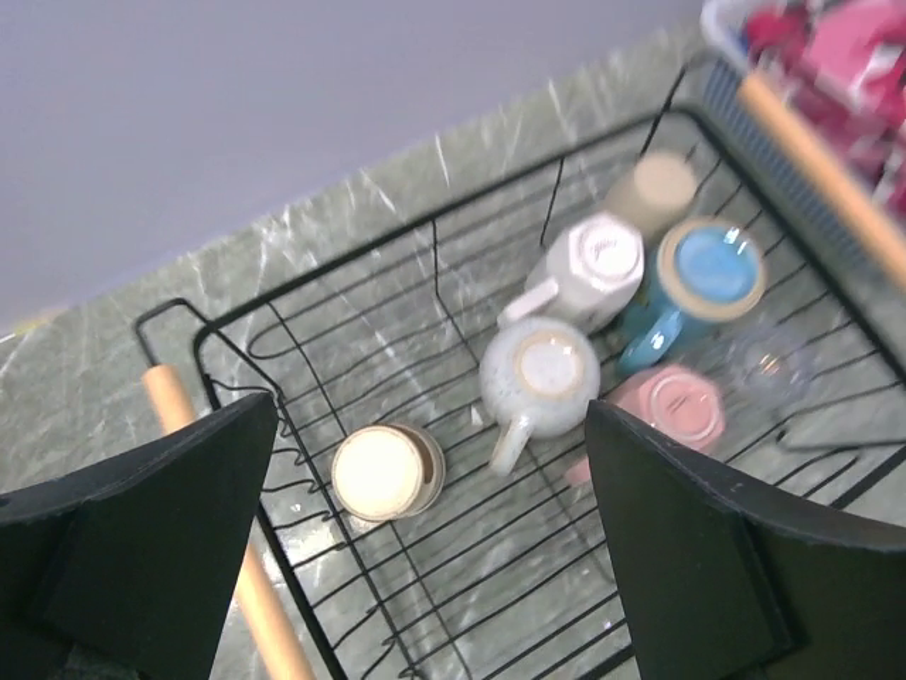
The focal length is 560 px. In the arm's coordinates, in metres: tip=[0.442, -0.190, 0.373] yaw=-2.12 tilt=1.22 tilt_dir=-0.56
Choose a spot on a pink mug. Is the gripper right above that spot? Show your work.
Pink mug: pixel (671, 397)
Going straight down, the gripper lands at: (426, 489)
Error right in the image ≈ 0.171 m
Error up in the image ≈ 0.062 m
Image right, in the arm's axes = (cos(yaw), sin(yaw)) = (cos(-2.12), sin(-2.12)) = (-0.522, -0.853)
Image up, in the arm's axes = (-sin(yaw), cos(yaw)) = (0.853, -0.522)
Move = error right × image right + error up × image up = 0.171 × (-0.522, -0.853) + 0.062 × (0.853, -0.522) = (-0.036, -0.178) m
Target = tip + move = (0.442, -0.190) + (-0.036, -0.178) = (0.406, -0.368) m
Distance to move = √((-0.036)² + (-0.178)²) = 0.182 m
Lined up (within 0.02 m)? 0.182 ≥ 0.02, so no
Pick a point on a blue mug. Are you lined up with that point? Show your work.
Blue mug: pixel (705, 275)
Going straight down, the gripper lands at: (426, 489)
Error right in the image ≈ 0.203 m
Error up in the image ≈ 0.153 m
Image right, in the arm's axes = (cos(yaw), sin(yaw)) = (cos(-2.12), sin(-2.12)) = (-0.522, -0.853)
Image up, in the arm's axes = (-sin(yaw), cos(yaw)) = (0.853, -0.522)
Move = error right × image right + error up × image up = 0.203 × (-0.522, -0.853) + 0.153 × (0.853, -0.522) = (0.025, -0.253) m
Target = tip + move = (0.442, -0.190) + (0.025, -0.253) = (0.467, -0.443) m
Distance to move = √(0.025² + (-0.253)²) = 0.254 m
Lined up (within 0.02 m)? 0.254 ≥ 0.02, so no
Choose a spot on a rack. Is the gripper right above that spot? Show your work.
Rack: pixel (486, 587)
Going straight down, the gripper lands at: (426, 489)
Error right in the image ≈ 0.054 m
Error up in the image ≈ -0.073 m
Image right, in the arm's axes = (cos(yaw), sin(yaw)) = (cos(-2.12), sin(-2.12)) = (-0.522, -0.853)
Image up, in the arm's axes = (-sin(yaw), cos(yaw)) = (0.853, -0.522)
Move = error right × image right + error up × image up = 0.054 × (-0.522, -0.853) + (-0.073) × (0.853, -0.522) = (-0.090, -0.008) m
Target = tip + move = (0.442, -0.190) + (-0.090, -0.008) = (0.352, -0.198) m
Distance to move = √((-0.090)² + (-0.008)²) = 0.090 m
Lined up (within 0.02 m)? 0.090 ≥ 0.02, so no
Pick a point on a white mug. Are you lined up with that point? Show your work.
White mug: pixel (540, 374)
Going straight down, the gripper lands at: (426, 489)
Error right in the image ≈ 0.082 m
Error up in the image ≈ 0.083 m
Image right, in the arm's axes = (cos(yaw), sin(yaw)) = (cos(-2.12), sin(-2.12)) = (-0.522, -0.853)
Image up, in the arm's axes = (-sin(yaw), cos(yaw)) = (0.853, -0.522)
Move = error right × image right + error up × image up = 0.082 × (-0.522, -0.853) + 0.083 × (0.853, -0.522) = (0.028, -0.113) m
Target = tip + move = (0.442, -0.190) + (0.028, -0.113) = (0.470, -0.303) m
Distance to move = √(0.028² + (-0.113)²) = 0.116 m
Lined up (within 0.02 m)? 0.116 ≥ 0.02, so no
